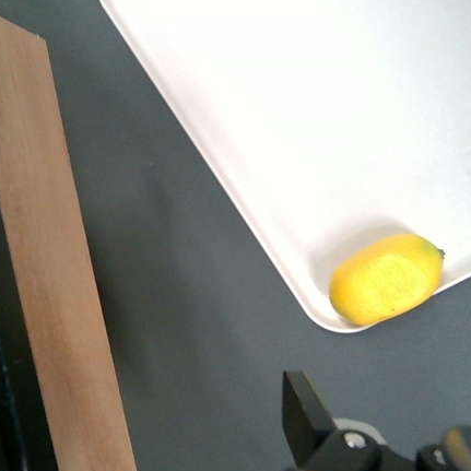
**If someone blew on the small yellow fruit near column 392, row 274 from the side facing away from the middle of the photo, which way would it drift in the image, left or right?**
left

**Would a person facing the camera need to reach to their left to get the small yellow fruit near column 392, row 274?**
yes

